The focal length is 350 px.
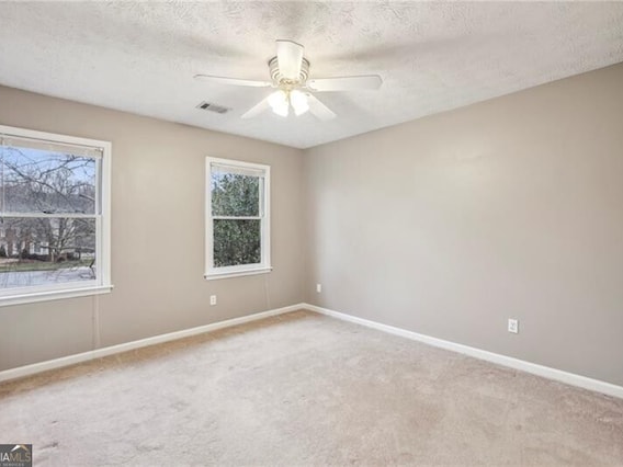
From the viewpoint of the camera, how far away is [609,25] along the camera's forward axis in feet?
6.77

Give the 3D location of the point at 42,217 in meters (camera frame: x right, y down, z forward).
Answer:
(-2.44, -0.14, 3.16)

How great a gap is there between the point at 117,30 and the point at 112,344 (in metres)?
2.86

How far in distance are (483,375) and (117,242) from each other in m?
3.68

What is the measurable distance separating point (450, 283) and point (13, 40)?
4.01m

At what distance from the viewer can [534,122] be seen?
116 inches

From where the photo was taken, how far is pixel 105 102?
3.30 m

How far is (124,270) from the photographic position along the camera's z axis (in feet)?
11.8

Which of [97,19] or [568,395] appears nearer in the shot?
[97,19]

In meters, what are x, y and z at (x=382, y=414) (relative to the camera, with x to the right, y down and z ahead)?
(0.48, 1.23, 2.34)

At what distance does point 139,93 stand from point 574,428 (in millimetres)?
4155

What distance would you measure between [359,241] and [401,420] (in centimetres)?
247

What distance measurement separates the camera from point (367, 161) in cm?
435

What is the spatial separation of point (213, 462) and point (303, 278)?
11.3ft

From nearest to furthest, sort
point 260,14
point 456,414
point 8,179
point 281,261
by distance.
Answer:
point 260,14
point 456,414
point 8,179
point 281,261

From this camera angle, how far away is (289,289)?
5.13 metres

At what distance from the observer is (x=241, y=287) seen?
181 inches

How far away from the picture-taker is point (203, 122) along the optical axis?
3921 mm

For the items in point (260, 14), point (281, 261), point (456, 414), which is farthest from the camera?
point (281, 261)

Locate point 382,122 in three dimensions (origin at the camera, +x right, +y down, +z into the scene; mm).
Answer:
(808, -1268, 3926)

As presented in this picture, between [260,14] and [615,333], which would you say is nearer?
[260,14]

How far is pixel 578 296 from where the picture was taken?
2.74 metres

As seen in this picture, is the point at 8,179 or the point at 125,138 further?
the point at 125,138
